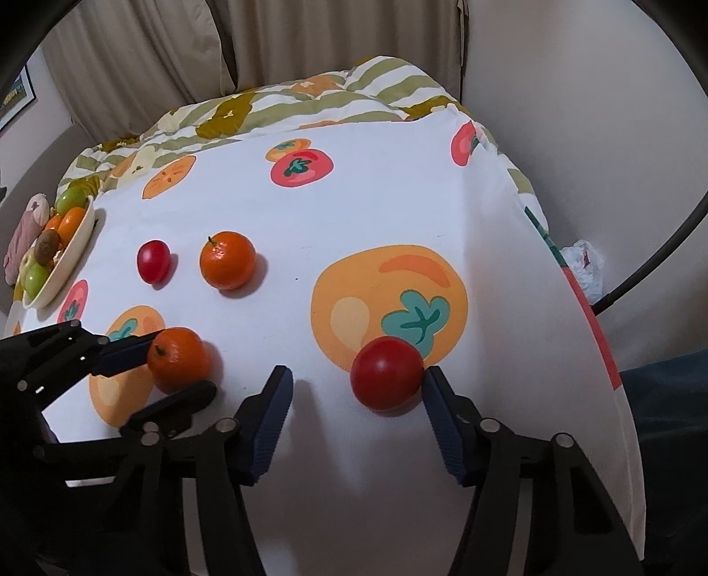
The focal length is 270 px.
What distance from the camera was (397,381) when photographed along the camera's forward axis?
0.107 metres

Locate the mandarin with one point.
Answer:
[178,359]

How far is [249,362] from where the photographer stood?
0.459 ft

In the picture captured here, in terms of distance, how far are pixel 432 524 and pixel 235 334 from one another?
14.8 centimetres

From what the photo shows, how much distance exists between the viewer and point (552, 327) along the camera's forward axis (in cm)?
8.2

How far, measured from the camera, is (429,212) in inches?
7.17

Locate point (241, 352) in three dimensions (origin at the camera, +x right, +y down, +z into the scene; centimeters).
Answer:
(-6.4, 2.8, 14.3)

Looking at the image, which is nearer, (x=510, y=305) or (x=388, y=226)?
(x=510, y=305)

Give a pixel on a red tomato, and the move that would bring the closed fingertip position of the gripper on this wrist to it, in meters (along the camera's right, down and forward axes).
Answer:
[387,372], offset (0.012, -0.008, -0.021)

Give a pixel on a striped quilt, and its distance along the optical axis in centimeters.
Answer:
(309, 102), 61.8 centimeters

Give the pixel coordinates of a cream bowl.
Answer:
(66, 262)

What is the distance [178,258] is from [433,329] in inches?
7.73

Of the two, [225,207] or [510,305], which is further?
[225,207]

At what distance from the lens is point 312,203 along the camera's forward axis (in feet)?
0.645

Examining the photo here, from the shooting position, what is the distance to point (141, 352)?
120 mm

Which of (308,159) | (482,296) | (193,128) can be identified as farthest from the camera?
(193,128)

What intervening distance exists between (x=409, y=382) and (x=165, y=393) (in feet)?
0.418

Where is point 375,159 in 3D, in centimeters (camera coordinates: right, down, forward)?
(1.9, -12.9, 22.0)

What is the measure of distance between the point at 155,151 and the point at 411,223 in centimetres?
106.3

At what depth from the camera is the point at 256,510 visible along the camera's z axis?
0.100 m

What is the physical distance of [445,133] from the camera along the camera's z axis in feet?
0.728
